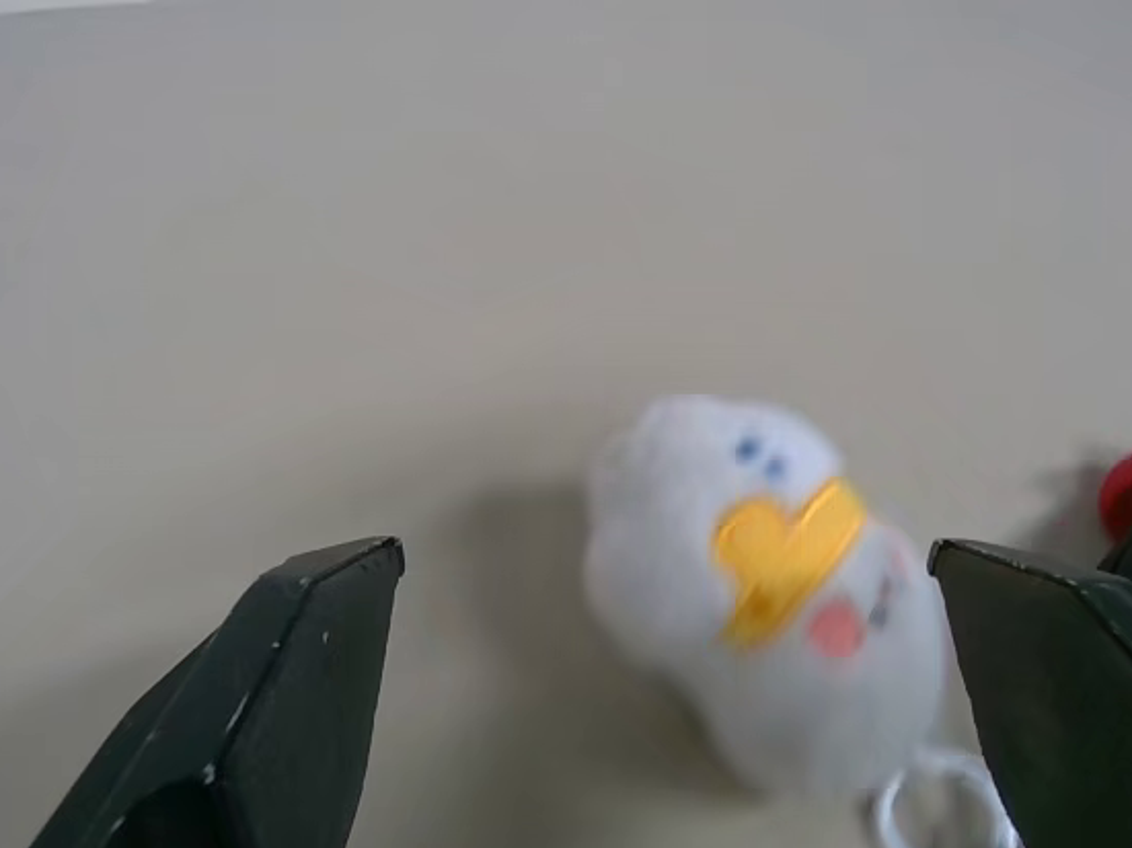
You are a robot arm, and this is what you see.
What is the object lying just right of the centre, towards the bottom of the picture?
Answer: A small white plush toy
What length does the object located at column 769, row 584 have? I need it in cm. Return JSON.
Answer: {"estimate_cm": 7.0}
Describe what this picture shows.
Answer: Two dark gripper fingers reach towards a white plush toy with a yellow band and a pink spot, lying on a plain pale surface, with part of a red object at the right edge.
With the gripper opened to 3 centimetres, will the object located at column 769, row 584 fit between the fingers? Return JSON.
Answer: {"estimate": false}
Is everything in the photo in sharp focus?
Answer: No, the gripper fingers look fairly sharp, but the things beyond them are blurry.
